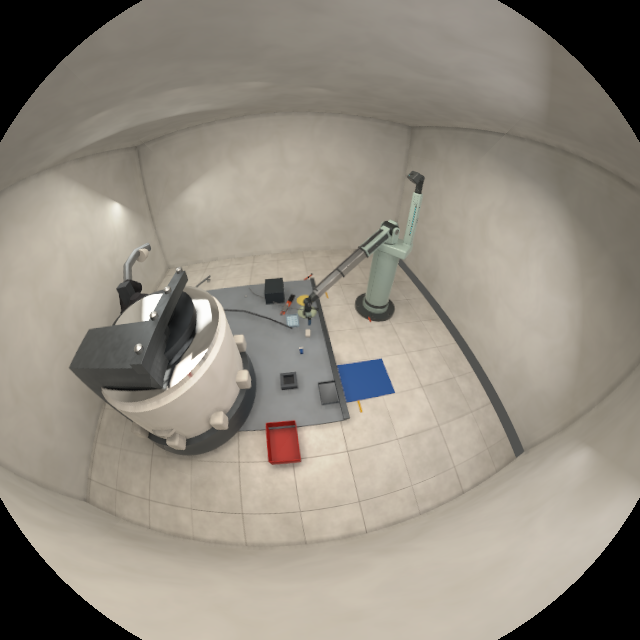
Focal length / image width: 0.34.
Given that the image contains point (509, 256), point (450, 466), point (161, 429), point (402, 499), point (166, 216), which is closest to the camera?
point (161, 429)

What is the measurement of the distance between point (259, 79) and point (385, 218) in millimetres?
2954

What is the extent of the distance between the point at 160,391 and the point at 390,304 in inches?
94.71

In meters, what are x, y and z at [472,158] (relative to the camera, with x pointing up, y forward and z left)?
(1.698, 1.476, -1.604)

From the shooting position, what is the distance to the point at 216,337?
1.203 meters

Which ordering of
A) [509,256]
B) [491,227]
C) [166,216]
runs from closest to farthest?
[509,256], [491,227], [166,216]

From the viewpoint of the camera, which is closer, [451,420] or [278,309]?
[451,420]

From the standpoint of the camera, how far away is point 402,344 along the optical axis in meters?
2.152

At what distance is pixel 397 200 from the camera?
3.116 metres

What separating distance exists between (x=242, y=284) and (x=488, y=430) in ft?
10.827

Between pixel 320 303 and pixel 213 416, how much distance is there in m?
1.680

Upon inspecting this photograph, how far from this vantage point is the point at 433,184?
2.248m

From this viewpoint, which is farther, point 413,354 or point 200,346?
point 413,354

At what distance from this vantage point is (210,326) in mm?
1208

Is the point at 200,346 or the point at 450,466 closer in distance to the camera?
the point at 200,346

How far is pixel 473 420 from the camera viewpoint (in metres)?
1.499

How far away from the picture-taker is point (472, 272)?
195.8 cm

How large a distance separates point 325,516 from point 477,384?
1.829m

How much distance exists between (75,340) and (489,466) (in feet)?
12.744

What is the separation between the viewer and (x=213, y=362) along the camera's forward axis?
44.36 inches

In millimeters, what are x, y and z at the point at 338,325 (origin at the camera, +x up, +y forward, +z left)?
(-58, 2329, -196)

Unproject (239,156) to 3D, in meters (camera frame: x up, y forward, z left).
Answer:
(2.241, 2.301, 1.103)

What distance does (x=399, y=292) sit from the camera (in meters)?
2.798
